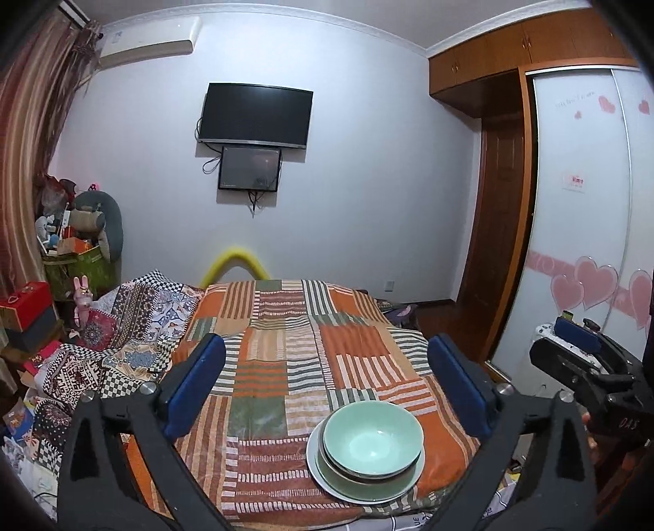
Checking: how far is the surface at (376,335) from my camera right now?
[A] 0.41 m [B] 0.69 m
[B] 0.69 m
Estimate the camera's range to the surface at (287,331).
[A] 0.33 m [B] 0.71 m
[B] 0.71 m
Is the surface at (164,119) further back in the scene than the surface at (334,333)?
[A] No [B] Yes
[B] Yes
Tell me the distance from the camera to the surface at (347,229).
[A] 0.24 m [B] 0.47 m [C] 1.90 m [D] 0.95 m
[C] 1.90 m
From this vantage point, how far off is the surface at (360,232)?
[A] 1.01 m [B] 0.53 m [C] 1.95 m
[C] 1.95 m
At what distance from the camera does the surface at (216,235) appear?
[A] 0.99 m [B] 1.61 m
[B] 1.61 m
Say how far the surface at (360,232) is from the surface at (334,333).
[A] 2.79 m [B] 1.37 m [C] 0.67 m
[B] 1.37 m
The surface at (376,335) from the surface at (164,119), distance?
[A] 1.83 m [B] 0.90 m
[A] 1.83 m
